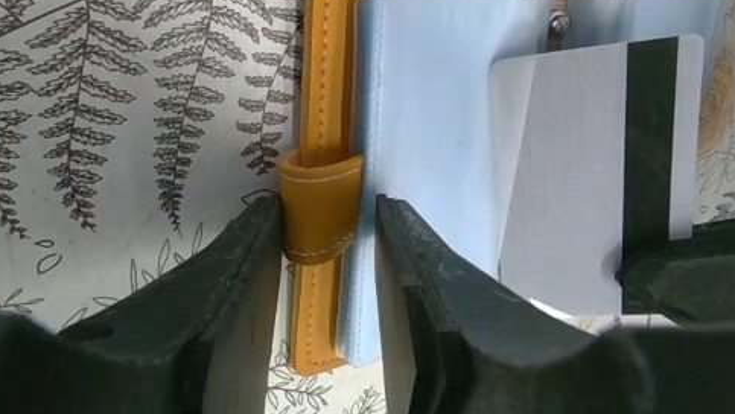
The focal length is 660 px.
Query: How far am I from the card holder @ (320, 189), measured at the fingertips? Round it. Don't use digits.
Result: One centimetre
